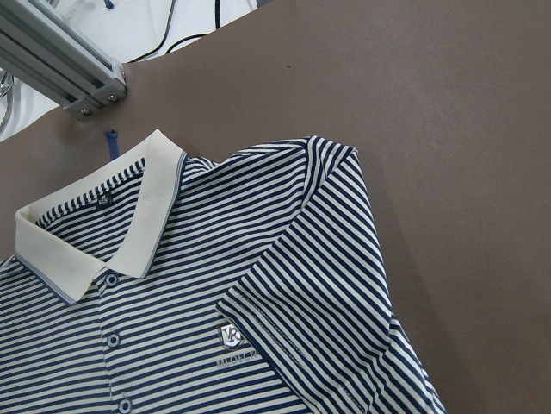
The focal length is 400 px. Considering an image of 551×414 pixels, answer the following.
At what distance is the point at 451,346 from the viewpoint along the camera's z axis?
248 mm

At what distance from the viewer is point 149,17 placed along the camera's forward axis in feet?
1.91

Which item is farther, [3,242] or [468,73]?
[3,242]

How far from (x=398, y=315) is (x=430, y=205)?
0.256ft

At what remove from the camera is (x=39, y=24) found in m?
0.31

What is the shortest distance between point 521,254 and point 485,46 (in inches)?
6.15

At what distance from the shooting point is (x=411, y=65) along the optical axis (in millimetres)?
311

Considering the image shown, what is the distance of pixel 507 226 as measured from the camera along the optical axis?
25.7 cm

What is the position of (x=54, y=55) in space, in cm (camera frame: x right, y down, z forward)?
(-18.7, -12.7, 33.5)

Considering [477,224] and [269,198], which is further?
[269,198]

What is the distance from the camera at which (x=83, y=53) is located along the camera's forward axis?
34.2 centimetres

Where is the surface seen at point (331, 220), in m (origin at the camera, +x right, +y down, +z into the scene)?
(0.038, 0.010, 0.281)

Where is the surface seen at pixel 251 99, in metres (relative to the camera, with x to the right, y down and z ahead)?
(-0.022, -0.094, 0.353)

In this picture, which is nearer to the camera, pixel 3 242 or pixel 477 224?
pixel 477 224

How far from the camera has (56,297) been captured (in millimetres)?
355

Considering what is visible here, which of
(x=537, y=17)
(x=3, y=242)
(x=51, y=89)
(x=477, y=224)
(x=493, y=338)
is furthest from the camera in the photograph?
(x=3, y=242)

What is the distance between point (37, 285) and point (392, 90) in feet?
1.17

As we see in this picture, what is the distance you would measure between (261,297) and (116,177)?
182mm

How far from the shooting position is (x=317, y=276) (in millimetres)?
273

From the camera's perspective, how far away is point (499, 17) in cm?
29.9

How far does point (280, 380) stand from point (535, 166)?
0.22 meters

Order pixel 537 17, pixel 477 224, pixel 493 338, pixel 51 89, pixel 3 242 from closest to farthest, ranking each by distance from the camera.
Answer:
pixel 493 338
pixel 477 224
pixel 537 17
pixel 51 89
pixel 3 242

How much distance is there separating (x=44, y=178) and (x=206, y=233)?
8.05 inches
